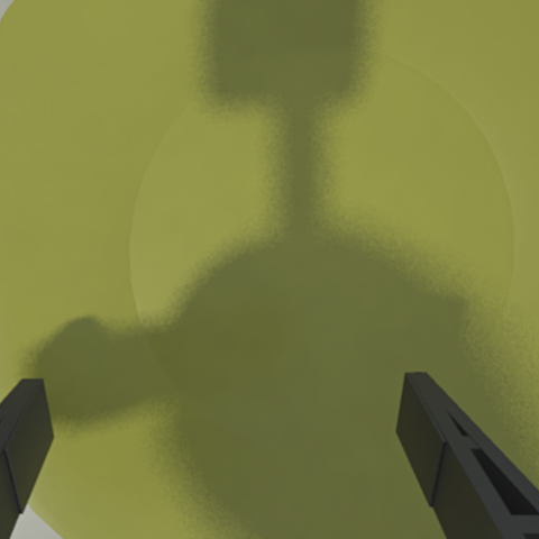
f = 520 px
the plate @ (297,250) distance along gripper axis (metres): 0.05
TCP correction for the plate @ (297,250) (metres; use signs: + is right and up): (0.02, 0.01)
